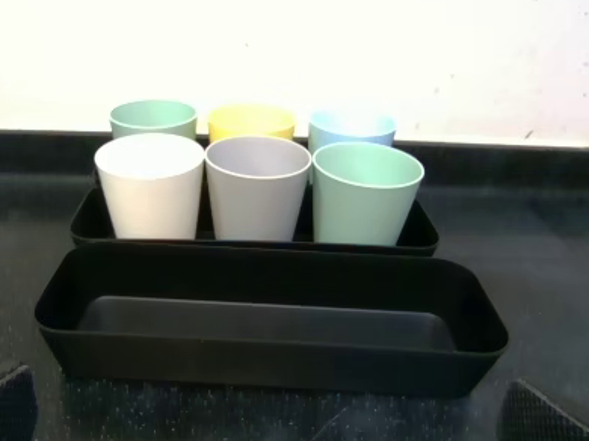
For my depth test, please say which of the yellow cup at x=243, y=120 and the black tray at x=163, y=311 is the farther object. the yellow cup
What is the true length of the black tray at x=163, y=311, not its size in pixels in mm? Roughly is fine. Don't use digits. two hundred seventy-two millimetres
